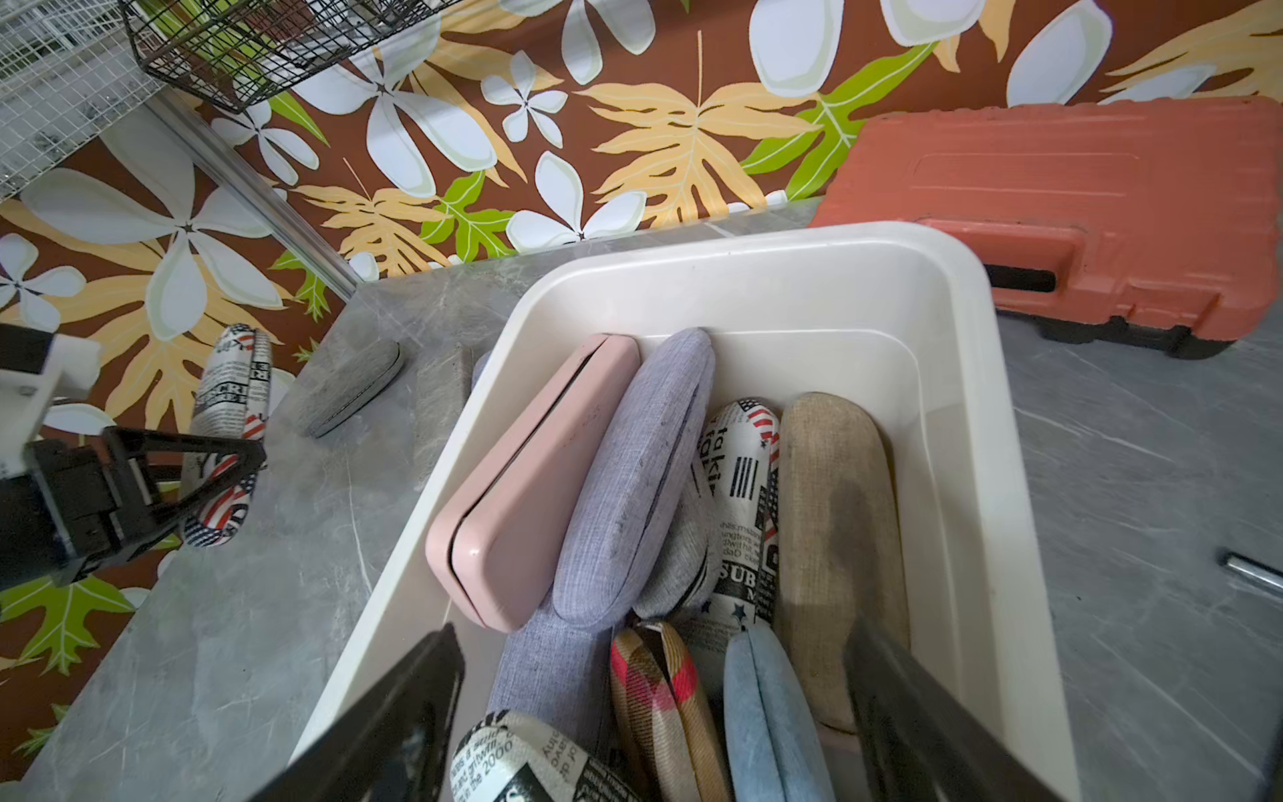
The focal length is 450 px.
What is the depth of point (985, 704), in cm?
11.8
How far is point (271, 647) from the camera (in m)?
0.423
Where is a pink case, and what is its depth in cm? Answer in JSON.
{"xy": [496, 532], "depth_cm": 18.4}
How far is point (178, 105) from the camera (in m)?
0.594
